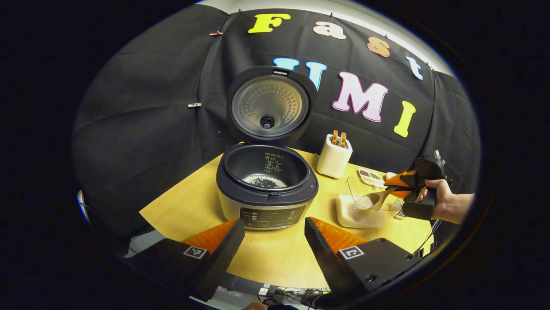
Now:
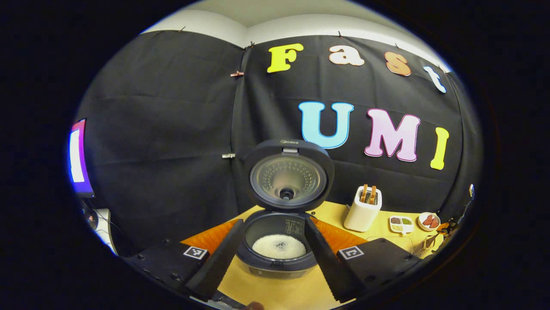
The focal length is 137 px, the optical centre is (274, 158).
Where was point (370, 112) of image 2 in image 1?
[342, 73]
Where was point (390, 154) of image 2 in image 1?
[356, 111]
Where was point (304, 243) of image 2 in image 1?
[287, 179]
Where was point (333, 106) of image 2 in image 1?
[307, 63]
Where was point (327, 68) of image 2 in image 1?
[309, 35]
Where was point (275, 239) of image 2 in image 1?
[255, 177]
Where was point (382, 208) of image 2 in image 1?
[351, 159]
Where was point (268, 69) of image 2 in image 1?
[249, 30]
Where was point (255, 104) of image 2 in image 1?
[229, 57]
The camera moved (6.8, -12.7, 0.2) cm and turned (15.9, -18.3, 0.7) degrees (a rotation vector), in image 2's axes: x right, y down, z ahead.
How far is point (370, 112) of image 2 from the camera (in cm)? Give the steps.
Match in image 1: (342, 73)
Lens distortion: too large to triangulate
Depth ~ 59.0 cm
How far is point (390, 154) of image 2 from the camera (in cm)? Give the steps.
Match in image 1: (356, 111)
Lens distortion: too large to triangulate
Depth ~ 55.9 cm
